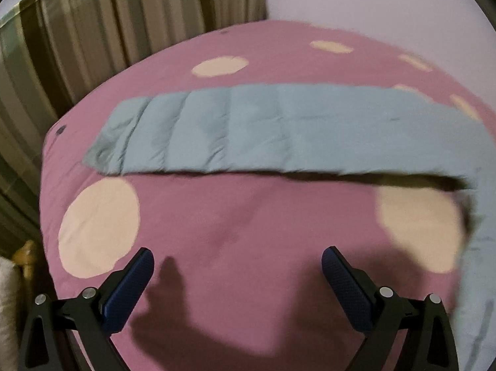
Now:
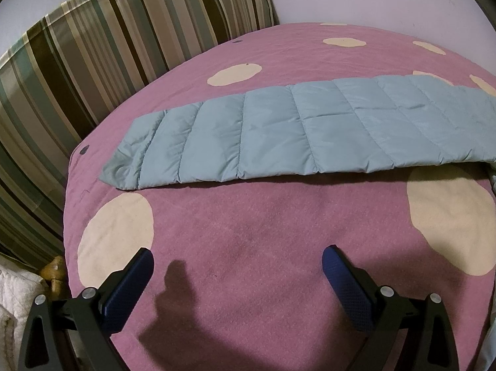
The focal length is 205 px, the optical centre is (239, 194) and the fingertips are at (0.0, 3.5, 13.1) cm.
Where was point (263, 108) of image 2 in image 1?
[249, 104]
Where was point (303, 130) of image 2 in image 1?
[287, 130]
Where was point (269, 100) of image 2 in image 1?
[256, 98]
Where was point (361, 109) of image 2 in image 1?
[342, 115]
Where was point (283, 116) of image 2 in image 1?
[268, 115]
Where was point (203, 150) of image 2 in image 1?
[189, 141]
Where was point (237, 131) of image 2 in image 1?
[223, 124]
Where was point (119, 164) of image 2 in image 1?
[102, 148]
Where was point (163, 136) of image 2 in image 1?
[149, 123]
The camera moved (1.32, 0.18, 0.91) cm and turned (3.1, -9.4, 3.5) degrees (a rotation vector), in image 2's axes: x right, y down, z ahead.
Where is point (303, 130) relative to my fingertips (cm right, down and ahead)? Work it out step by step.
In image 1: (287, 130)
Lens distortion: too large to triangulate
Depth by eye ~ 14.9 cm
Right of the camera ~ 5.1 cm
Down from the camera ~ -5.0 cm
From the fingertips = (right, down, depth) - fingertips = (5.1, -5.0, 14.9) - (0.0, 3.5, 13.1) = (5.1, -8.5, 1.8) cm
If I closed now, would that point be between the fingertips? no
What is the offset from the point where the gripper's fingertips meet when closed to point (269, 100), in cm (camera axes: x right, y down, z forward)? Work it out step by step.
In image 1: (256, 98)
Lens distortion: too large to triangulate
Depth by eye ~ 19.2 cm
Right of the camera ~ 3.2 cm
Down from the camera ~ -9.6 cm
From the fingertips = (right, down, depth) - fingertips = (3.2, -9.6, 19.2) - (0.0, 3.5, 13.1) = (3.2, -13.1, 6.1) cm
If I closed now, would that point be between the fingertips? no
